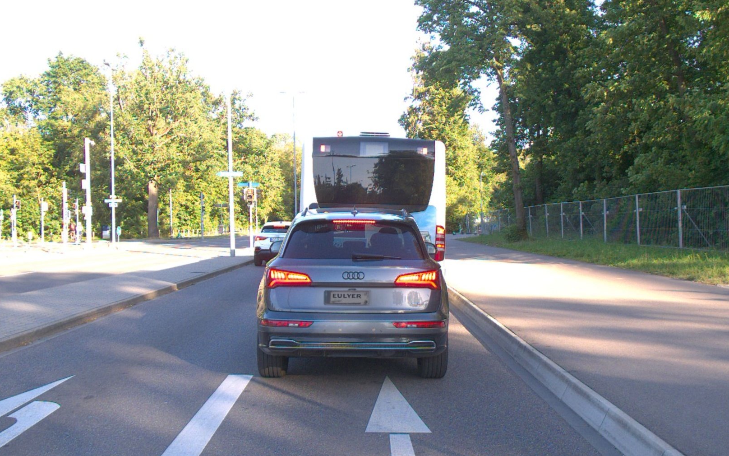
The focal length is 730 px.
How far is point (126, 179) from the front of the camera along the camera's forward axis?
78.2 meters

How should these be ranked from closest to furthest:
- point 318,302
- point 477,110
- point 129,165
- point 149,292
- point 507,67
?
point 318,302, point 149,292, point 507,67, point 477,110, point 129,165

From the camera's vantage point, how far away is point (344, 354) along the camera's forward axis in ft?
21.7

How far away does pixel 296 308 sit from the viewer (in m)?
6.59

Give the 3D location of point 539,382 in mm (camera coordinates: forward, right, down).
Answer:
(7126, 1714, 1438)

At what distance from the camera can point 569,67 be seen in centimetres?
3866

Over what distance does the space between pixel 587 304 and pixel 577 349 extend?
3856 millimetres

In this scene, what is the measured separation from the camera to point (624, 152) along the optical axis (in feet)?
119

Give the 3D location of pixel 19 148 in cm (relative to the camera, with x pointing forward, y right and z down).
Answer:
(8045, -3784, -831)

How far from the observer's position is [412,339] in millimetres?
6519

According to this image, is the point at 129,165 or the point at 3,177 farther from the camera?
the point at 3,177

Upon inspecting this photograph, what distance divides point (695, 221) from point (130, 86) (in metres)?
54.4

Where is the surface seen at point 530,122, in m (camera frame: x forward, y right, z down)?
(44.63, 10.23, -6.22)

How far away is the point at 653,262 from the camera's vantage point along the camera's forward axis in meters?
18.3

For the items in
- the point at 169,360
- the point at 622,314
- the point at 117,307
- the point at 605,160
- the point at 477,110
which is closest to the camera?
the point at 169,360

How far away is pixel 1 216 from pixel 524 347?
76407 mm

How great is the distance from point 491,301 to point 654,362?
221 inches

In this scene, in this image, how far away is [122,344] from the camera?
9.14 meters

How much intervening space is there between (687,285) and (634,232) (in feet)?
53.1

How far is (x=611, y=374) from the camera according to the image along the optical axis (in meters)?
6.52

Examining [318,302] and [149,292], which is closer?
[318,302]

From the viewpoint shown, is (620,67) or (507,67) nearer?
(620,67)

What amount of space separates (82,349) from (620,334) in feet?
21.2
